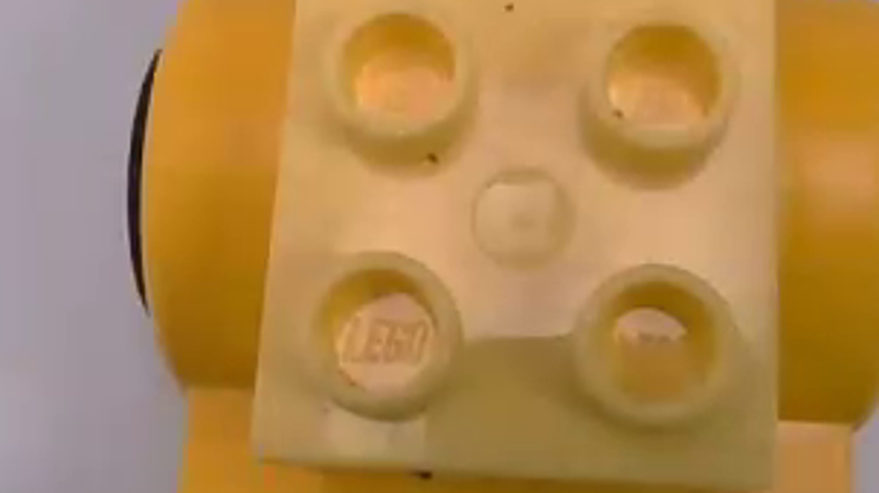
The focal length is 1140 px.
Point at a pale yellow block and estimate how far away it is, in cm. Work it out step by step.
Pixel: (520, 221)
Edge pixels: (283, 164), (775, 193)
Size in the image = √((775 - 283)² + (193 - 164)²) = 493 px
Actual size ≈ 3.1 cm
Distance from the camera = focal length × actual size / size in the image = 1140 × 3.1 / 493 = 7.2 cm
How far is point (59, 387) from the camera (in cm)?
10.9
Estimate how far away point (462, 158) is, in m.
0.07
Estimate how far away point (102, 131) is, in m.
0.12
